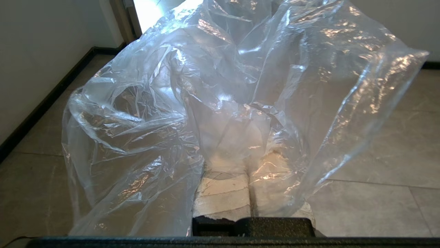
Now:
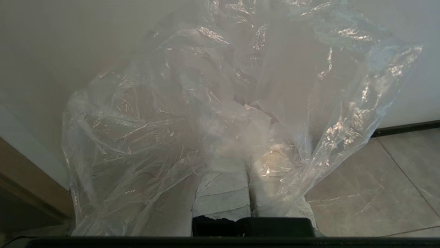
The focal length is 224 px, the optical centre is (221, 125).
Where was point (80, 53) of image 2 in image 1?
out of view
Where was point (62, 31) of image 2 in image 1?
out of view
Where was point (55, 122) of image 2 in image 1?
out of view
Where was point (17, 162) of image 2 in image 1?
out of view
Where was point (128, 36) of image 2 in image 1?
out of view
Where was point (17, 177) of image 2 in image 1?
out of view
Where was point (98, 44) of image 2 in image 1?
out of view
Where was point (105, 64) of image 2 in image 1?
out of view
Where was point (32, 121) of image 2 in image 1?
out of view
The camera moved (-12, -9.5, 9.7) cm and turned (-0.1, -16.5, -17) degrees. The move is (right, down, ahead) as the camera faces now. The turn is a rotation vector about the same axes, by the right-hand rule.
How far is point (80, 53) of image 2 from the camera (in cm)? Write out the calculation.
In image 1: out of view, so can't triangulate
Depth ≈ 49.7 cm
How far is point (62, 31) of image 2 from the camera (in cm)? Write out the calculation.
In image 1: out of view, so can't triangulate
Depth ≈ 45.9 cm
